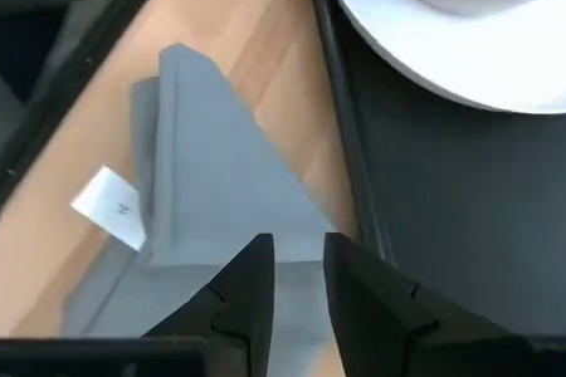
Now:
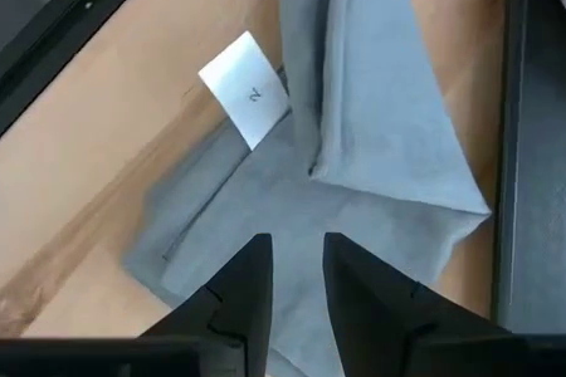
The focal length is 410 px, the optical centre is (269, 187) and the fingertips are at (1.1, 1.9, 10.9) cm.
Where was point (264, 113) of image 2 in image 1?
[136, 222]
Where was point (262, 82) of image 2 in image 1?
[127, 199]
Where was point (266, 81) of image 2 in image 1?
[129, 197]
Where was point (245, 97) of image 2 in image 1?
[115, 212]
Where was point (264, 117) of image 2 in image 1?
[137, 225]
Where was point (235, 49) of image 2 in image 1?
[99, 180]
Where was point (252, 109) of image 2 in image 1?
[124, 221]
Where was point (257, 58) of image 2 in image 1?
[118, 183]
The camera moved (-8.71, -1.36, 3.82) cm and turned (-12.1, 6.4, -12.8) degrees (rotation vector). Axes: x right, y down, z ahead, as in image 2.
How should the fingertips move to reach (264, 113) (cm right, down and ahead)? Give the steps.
Same point in image 1: (136, 222)
Lens distortion: small
Without the rotation = (136, 222) rotated by (12.1, -6.4, 12.8) degrees = (87, 98)
Shift in x = 87 − 264 = -177 px
Pixels from centre = 87 − 269 = -182 px
Depth = (focal length × move right − pixels from centre × move ahead) ÷ shift = (410 × (-8.71) − (-182) × 3.82) ÷ (-177) = (-3571.1 − (-695.24)) ÷ (-177) = -2875.86 ÷ (-177) = 16.2 cm
Right of the camera = (x − centre x) × depth ÷ focal length = (264 − 269) × 16.2 ÷ 410 = -0.2 cm
Down from the camera = (y − centre y) × depth ÷ focal length = (113 − 187) × 16.2 ÷ 410 = -2.9 cm
Offset = (right, down, depth) − fingertips = (-0.2, -2.9, 16.2) − (1.1, 1.9, 10.9) = (-1.3, -4.8, 5.3) cm
Is that point where the fingertips would close? no
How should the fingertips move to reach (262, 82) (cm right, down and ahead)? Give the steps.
Same point in image 1: (127, 199)
Lens distortion: small
Without the rotation = (127, 199) rotated by (12.1, -6.4, 12.8) degrees = (80, 71)
Shift in x = 80 − 262 = -182 px
Pixels from centre = 80 − 269 = -189 px
Depth = (focal length × move right − pixels from centre × move ahead) ÷ shift = (410 × (-8.71) − (-189) × 3.82) ÷ (-182) = (-3571.1 − (-721.98)) ÷ (-182) = -2849.12 ÷ (-182) = 15.7 cm
Right of the camera = (x − centre x) × depth ÷ focal length = (262 − 269) × 15.7 ÷ 410 = -0.3 cm
Down from the camera = (y − centre y) × depth ÷ focal length = (82 − 187) × 15.7 ÷ 410 = -4.0 cm
Offset = (right, down, depth) − fingertips = (-0.3, -4.0, 15.7) − (1.1, 1.9, 10.9) = (-1.4, -5.9, 4.8) cm
Is that point where the fingertips would close? no
